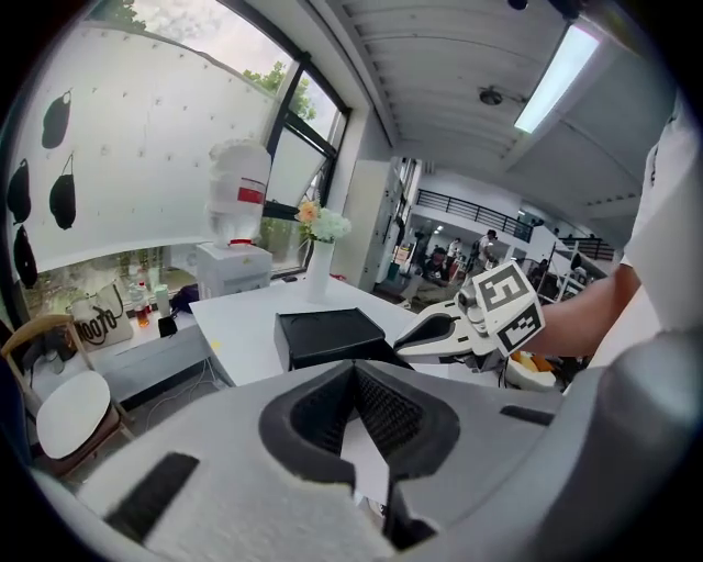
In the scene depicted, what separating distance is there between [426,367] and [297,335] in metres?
0.369

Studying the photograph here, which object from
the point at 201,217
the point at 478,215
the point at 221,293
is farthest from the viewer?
the point at 478,215

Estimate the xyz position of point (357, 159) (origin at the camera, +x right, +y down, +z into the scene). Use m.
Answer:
(0.080, -1.422, 1.716)

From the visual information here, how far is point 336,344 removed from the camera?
1.126 ft

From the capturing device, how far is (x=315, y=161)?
167.9cm

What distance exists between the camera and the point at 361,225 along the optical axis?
180.9cm

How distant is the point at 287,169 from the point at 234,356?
174.2 centimetres

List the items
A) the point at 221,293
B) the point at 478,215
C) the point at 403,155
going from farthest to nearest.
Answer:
the point at 478,215
the point at 403,155
the point at 221,293

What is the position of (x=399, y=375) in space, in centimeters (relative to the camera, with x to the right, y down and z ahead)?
(2.6, 5.2, 7.9)

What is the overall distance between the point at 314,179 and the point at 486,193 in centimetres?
536.1

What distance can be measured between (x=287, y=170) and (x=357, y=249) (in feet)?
3.708

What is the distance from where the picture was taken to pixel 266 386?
0.065 m

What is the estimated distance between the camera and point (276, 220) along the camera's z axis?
173.2 cm

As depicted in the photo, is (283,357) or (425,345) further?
(283,357)

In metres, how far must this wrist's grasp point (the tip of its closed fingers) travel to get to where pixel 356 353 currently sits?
0.281

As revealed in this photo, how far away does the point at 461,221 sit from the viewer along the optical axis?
454.4 centimetres

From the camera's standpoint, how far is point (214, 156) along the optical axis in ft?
1.602

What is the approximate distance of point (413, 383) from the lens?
0.225ft

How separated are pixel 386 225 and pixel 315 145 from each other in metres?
1.292

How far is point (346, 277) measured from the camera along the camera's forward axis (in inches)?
78.13

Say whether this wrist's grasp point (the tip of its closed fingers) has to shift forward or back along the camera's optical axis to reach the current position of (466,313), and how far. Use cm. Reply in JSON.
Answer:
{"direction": "forward", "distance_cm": 8.7}

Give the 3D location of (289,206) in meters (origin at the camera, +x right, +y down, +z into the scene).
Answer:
(-0.648, -0.766, 1.612)

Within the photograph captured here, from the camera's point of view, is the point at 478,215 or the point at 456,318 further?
the point at 478,215

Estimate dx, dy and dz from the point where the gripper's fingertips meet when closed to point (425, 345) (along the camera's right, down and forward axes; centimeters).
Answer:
(9.3, 3.6, 9.4)

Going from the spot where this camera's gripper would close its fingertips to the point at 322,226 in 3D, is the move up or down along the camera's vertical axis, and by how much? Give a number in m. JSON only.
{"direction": "up", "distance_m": 0.217}

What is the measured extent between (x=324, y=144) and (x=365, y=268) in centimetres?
152.2
